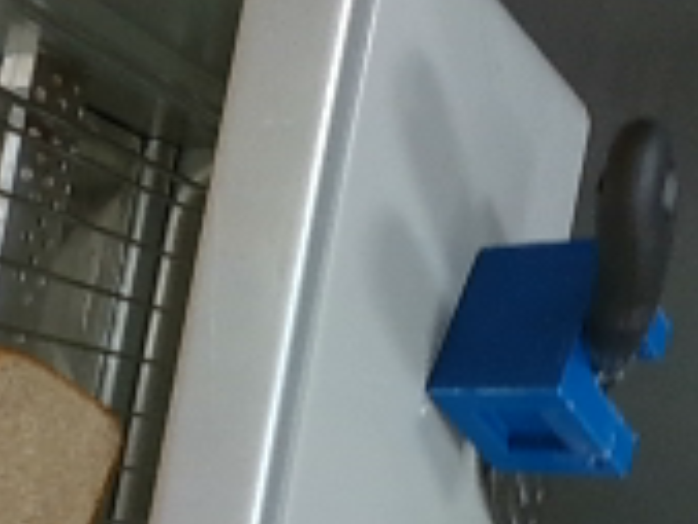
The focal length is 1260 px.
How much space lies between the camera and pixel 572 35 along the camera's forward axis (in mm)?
626

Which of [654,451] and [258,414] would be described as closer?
[258,414]

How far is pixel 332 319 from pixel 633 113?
0.359 meters

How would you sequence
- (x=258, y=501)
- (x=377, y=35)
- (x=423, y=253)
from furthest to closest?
1. (x=423, y=253)
2. (x=377, y=35)
3. (x=258, y=501)

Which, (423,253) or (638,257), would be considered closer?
(638,257)

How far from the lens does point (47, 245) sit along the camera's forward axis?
431 millimetres

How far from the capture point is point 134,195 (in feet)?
1.618

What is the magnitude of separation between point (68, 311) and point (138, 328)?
0.064 meters

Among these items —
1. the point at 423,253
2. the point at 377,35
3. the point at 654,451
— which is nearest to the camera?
the point at 377,35

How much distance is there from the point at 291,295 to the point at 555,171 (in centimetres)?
16.9

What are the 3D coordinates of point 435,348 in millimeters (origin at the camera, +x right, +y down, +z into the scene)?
(23, 23, 336)

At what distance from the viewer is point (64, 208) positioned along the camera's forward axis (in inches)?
17.35

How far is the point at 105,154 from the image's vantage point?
469 mm

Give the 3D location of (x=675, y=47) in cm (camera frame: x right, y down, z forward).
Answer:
(15.0, -9.8, 60.2)

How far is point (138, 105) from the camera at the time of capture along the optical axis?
1.472 feet

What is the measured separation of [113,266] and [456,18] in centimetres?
20.5

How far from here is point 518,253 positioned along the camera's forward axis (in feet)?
1.135

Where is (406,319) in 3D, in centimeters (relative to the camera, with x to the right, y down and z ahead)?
(1.5, 1.5, 31.7)

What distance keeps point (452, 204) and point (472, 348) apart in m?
0.039

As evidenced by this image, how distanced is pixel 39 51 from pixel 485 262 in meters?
0.161

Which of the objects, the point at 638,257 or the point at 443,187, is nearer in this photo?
the point at 638,257

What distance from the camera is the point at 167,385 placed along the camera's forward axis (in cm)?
51.2

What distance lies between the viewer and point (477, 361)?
1.075ft
